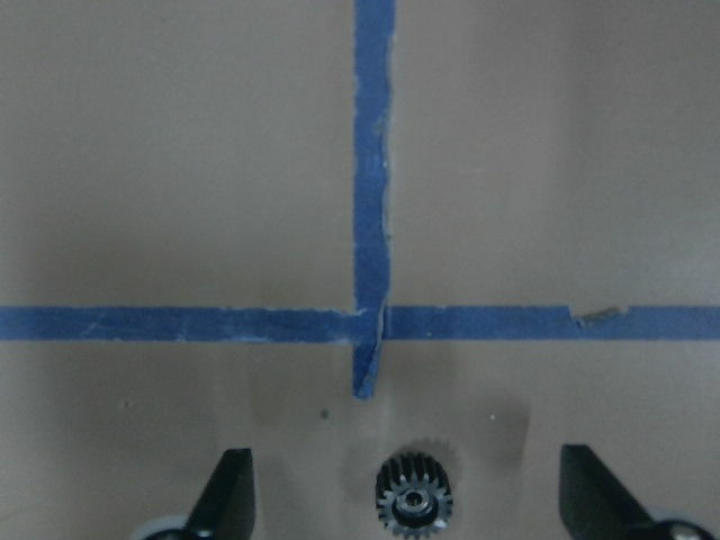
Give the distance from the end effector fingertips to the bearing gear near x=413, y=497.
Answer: Something like 1.2 cm.
